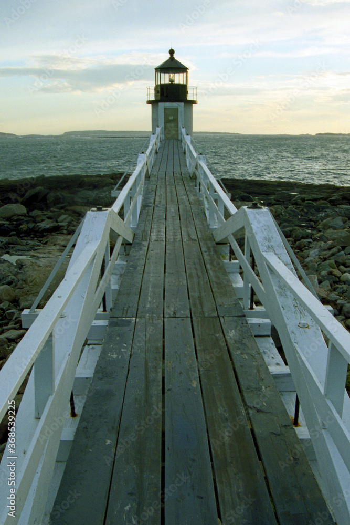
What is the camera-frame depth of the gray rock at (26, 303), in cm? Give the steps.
Edge pixels: (18, 300), (34, 300)
Actual span parallel to the image plane ~ 26.5 cm
Apparent span = 34 - 18 = 16 px
Focal length ~ 430 px
Distance = focal length * actual span / apparent span = 430 * 26.5 / 16 = 712.2 cm
